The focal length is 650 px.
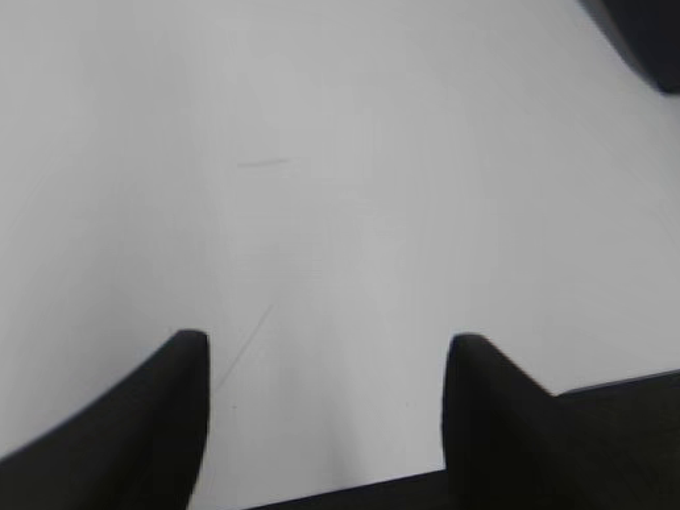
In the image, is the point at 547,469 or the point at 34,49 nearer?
the point at 547,469

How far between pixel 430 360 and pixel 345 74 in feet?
0.594

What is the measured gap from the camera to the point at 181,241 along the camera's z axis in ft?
1.147

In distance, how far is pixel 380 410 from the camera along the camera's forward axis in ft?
1.035

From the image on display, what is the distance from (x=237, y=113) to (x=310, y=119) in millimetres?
43

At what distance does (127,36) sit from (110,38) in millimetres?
11

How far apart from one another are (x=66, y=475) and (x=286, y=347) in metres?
0.259

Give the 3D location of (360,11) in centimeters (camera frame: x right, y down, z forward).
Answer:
(1.3, -15.6, 41.3)

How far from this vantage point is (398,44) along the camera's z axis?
15.85 inches

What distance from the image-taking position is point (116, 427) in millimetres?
81

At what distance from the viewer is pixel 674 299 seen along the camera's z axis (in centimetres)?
34.0

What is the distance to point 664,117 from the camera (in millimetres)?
383

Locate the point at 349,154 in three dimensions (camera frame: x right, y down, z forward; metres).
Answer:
(0.006, -0.058, 0.371)

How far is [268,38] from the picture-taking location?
0.404 meters

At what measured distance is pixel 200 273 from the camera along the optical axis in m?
0.342

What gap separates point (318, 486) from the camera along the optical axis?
11.89 inches

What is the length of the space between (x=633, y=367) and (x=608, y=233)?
2.82 inches

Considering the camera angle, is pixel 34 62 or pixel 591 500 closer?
pixel 591 500

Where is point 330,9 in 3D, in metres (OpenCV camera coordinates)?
(-0.006, -0.157, 0.413)

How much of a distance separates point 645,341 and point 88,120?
12.94 inches

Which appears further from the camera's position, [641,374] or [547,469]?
[641,374]
